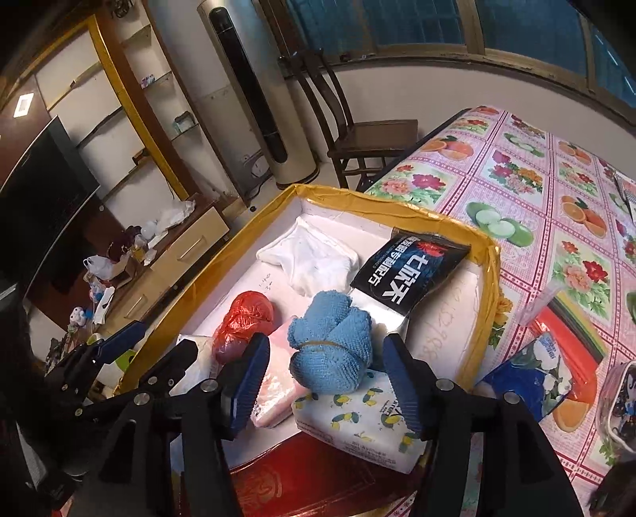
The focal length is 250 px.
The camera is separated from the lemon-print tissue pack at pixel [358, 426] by 10.0 centimetres.
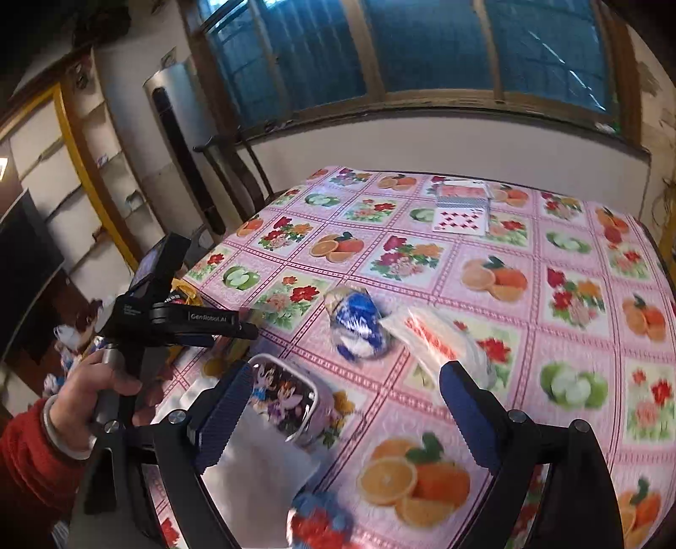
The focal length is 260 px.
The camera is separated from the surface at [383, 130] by 113.8 centimetres.
